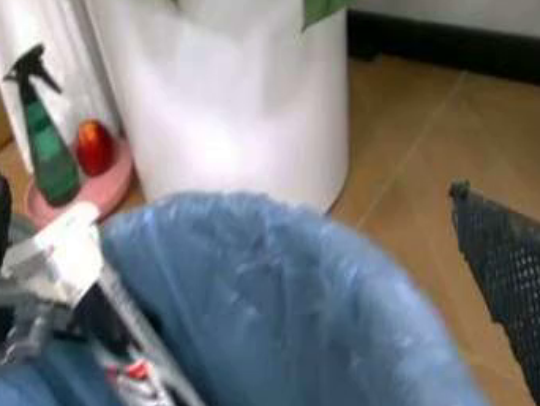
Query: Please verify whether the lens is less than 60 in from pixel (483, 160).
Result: yes
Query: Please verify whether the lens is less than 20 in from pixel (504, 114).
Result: no
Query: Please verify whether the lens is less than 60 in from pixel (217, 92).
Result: yes
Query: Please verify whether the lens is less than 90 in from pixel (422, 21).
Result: yes
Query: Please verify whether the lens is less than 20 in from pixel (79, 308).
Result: yes
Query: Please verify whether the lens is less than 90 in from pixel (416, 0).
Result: yes
